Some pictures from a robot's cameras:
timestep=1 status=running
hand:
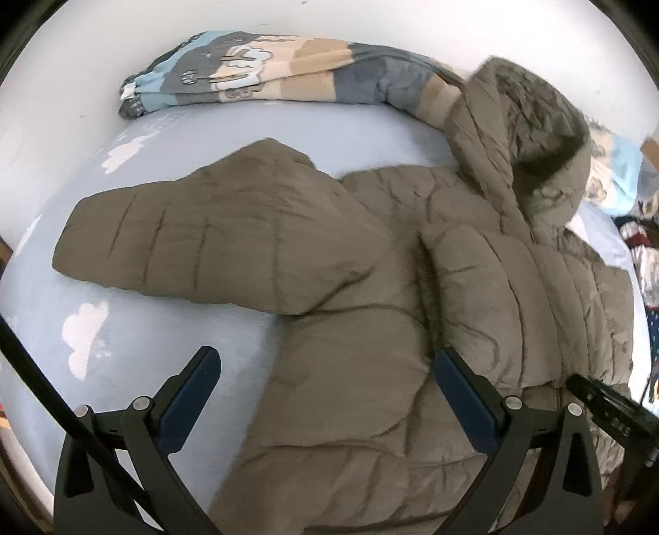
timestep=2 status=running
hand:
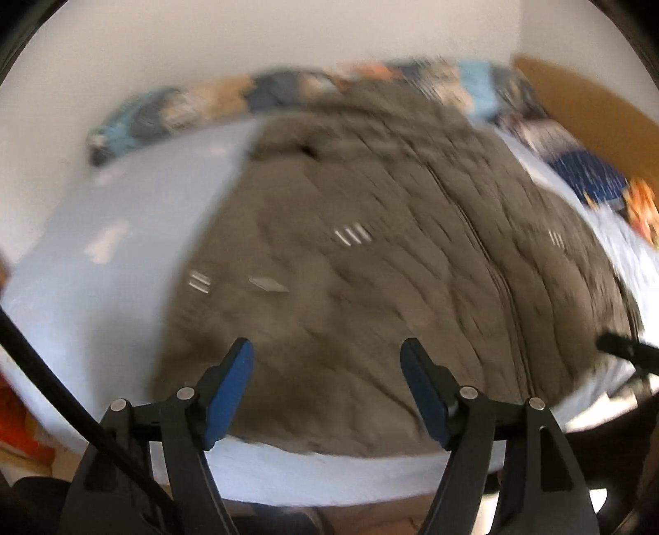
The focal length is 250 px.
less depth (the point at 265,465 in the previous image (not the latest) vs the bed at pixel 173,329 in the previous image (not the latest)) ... the point at 265,465 in the previous image (not the latest)
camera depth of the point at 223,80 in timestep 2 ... 64 centimetres
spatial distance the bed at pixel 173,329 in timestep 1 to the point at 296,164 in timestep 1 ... 19 centimetres
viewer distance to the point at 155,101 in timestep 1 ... 42 centimetres
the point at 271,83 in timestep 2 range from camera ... 58 centimetres
